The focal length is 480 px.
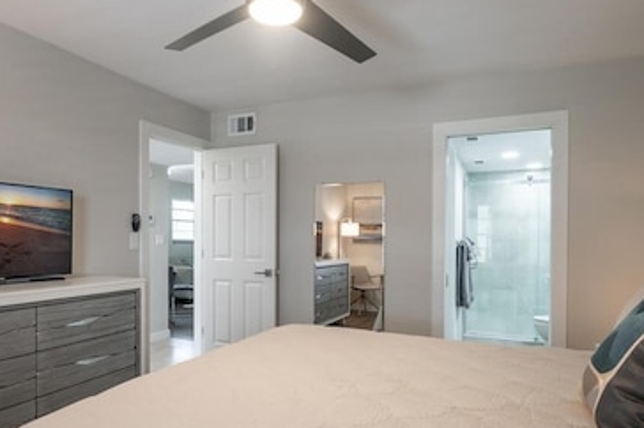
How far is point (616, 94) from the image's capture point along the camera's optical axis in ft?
11.6

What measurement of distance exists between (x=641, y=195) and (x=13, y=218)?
394cm

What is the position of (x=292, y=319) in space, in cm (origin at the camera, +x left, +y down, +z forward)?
(28, 96, 418)

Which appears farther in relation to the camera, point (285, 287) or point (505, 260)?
point (505, 260)

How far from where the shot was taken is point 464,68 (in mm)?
3632

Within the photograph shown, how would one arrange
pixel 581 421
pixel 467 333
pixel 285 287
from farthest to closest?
pixel 467 333 > pixel 285 287 > pixel 581 421

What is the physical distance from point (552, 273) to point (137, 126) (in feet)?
10.8

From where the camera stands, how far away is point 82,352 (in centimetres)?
243

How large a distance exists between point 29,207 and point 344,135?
2.54 metres

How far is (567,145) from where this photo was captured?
3.61 meters

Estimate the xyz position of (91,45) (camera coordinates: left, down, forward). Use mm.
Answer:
(1467, -1045, 3020)

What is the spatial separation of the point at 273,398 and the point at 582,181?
3035mm

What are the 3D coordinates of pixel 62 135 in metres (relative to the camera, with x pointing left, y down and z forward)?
(1.70, -0.50, 3.04)

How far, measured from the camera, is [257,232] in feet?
13.9

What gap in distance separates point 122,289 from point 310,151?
2.14 metres

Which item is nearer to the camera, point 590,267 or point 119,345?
point 119,345

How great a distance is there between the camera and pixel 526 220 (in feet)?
20.6

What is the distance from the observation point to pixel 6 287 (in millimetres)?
2329

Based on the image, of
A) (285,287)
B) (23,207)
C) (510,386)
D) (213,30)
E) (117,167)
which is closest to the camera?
(510,386)

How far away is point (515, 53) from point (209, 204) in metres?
2.71

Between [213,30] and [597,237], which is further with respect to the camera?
[597,237]

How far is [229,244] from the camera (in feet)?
14.3

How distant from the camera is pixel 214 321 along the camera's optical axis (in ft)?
14.2
